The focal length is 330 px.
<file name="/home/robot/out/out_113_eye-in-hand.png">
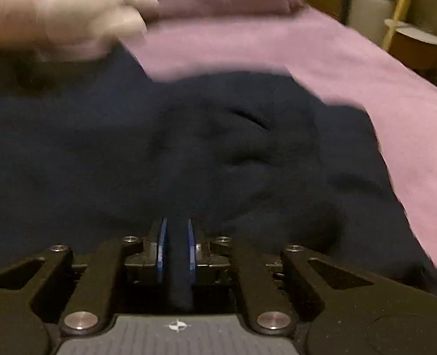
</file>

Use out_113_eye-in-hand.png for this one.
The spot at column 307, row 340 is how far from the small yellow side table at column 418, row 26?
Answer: ~217.4 cm.
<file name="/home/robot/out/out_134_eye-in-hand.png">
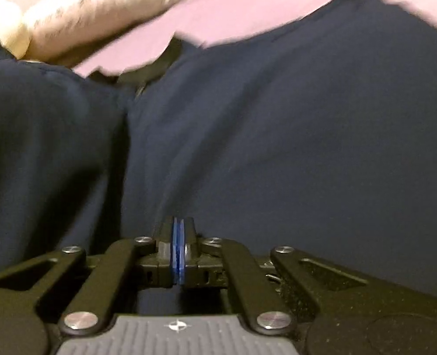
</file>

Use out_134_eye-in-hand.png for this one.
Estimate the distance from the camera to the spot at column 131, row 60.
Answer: ~54.6 cm.
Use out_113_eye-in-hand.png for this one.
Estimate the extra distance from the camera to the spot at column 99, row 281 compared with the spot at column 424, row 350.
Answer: ~2.5 cm.
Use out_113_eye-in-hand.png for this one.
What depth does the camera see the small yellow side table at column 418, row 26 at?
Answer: ~158.5 cm.
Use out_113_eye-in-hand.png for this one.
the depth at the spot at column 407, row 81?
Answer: ~39.4 cm.
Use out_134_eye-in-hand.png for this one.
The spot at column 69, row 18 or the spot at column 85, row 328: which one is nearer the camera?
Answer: The spot at column 85, row 328.
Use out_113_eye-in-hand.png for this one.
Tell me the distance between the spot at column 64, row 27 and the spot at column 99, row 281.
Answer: ~49.0 cm.
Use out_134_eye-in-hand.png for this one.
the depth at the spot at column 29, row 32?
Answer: ~62.0 cm.
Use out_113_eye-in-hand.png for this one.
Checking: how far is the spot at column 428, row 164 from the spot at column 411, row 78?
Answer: ~22.1 cm.
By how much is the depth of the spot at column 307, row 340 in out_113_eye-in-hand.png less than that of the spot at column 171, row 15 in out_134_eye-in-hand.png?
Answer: 55.3 cm.
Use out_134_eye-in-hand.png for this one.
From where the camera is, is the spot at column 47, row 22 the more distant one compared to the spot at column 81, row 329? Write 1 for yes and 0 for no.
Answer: 1
